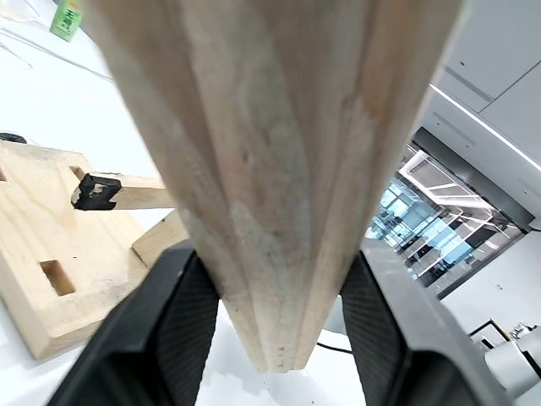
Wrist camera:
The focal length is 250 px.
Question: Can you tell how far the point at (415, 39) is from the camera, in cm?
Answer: 3.7

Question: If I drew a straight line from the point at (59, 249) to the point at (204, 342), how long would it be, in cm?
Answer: 22.0

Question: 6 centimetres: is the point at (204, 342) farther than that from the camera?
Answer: yes

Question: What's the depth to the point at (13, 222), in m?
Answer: 0.208

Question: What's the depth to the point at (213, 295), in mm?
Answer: 82

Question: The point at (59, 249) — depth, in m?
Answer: 0.221

